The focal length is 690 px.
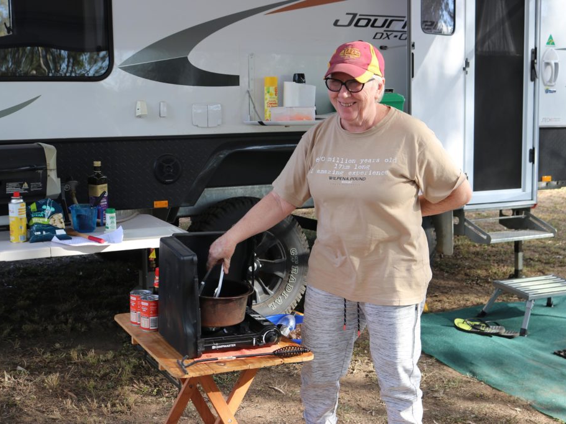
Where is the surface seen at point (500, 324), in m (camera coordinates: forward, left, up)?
(4.73, -1.48, -0.77)

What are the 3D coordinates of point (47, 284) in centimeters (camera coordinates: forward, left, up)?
(579, 198, -61)

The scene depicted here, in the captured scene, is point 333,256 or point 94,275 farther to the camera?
point 94,275

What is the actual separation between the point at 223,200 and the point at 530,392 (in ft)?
7.23

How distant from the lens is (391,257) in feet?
7.93

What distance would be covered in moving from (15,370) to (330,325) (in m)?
2.24

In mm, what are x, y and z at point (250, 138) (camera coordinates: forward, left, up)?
(4525, 216, 484)

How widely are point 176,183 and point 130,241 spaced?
32.5 inches

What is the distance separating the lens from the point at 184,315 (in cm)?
225

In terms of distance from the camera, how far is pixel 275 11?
4.52 m

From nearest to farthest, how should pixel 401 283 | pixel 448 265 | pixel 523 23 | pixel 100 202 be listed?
pixel 401 283 < pixel 100 202 < pixel 523 23 < pixel 448 265

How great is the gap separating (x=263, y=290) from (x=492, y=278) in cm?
238

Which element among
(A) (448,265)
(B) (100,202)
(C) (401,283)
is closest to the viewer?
(C) (401,283)

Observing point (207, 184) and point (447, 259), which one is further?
point (447, 259)

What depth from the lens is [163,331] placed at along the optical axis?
2462 millimetres

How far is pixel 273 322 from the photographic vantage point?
2.75m

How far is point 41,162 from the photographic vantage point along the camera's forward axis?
359cm

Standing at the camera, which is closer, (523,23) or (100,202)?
(100,202)

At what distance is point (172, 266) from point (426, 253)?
912 millimetres

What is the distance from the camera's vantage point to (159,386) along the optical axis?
3.76 m

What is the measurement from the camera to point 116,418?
3.42m

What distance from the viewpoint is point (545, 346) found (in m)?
4.35

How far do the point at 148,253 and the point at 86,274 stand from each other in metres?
1.97
